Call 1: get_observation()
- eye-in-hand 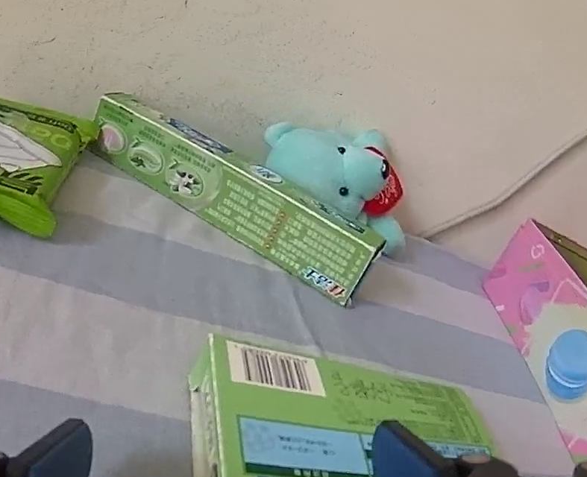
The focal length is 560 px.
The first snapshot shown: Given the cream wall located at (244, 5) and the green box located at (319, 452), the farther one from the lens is the cream wall.
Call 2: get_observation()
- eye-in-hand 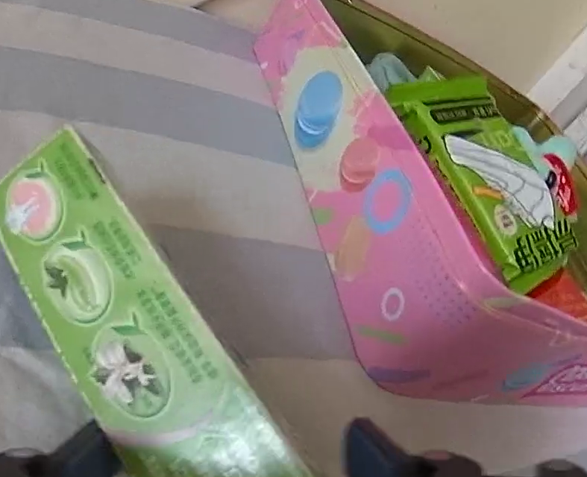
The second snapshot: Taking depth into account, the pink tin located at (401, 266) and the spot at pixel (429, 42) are 29.4 cm apart.
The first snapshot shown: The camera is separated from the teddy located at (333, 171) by 35.3 cm.
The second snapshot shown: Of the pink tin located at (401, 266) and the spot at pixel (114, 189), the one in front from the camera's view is the spot at pixel (114, 189).
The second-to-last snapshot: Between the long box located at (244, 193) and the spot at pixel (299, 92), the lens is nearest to the long box located at (244, 193).
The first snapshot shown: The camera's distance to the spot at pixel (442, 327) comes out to 34.9 cm.
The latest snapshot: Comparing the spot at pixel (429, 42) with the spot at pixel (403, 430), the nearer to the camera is the spot at pixel (403, 430).
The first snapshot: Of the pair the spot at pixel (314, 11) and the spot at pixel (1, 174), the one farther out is the spot at pixel (314, 11).
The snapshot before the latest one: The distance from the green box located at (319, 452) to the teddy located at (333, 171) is 21.4 cm.
